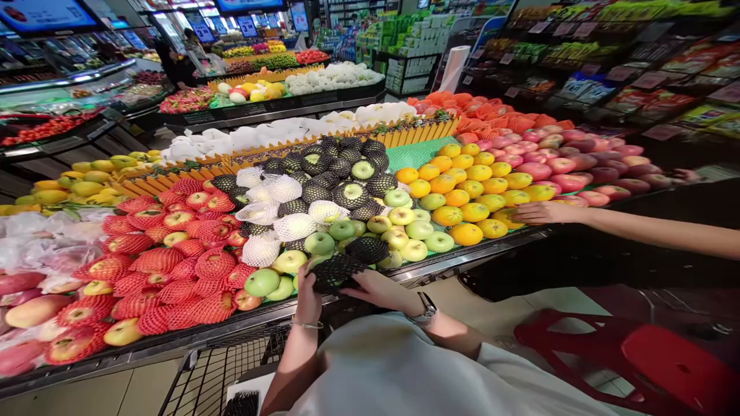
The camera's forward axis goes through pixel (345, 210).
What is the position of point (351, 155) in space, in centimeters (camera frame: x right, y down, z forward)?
(2.0, -26.1, 65.0)

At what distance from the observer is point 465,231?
20.61 inches

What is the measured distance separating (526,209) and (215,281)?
2.822 ft

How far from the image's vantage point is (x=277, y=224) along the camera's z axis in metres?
0.473

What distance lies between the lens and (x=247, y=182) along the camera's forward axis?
0.586 m

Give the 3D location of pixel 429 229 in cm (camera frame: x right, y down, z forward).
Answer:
(23.4, 7.1, 50.9)

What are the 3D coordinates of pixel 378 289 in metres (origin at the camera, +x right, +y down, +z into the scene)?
(0.056, 0.177, 0.307)

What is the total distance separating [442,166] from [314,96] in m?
2.164

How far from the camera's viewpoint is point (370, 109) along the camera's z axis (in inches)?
42.21

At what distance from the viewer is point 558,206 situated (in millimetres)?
447

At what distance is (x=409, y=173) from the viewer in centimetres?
67.2

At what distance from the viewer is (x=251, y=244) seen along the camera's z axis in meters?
0.470

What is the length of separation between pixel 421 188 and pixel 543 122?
102.9 centimetres

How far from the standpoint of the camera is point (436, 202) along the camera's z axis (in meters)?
0.608

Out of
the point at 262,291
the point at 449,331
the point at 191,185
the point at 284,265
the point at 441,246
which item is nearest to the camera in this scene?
the point at 449,331

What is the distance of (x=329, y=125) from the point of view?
2.977 ft

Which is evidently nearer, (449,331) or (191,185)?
(449,331)

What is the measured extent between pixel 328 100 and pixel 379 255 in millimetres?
2595

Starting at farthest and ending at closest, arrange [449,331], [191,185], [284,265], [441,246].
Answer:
[191,185]
[441,246]
[284,265]
[449,331]

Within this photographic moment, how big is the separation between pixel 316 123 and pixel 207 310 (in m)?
0.979

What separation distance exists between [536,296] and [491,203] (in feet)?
4.701

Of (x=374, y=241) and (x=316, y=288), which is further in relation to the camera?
(x=374, y=241)
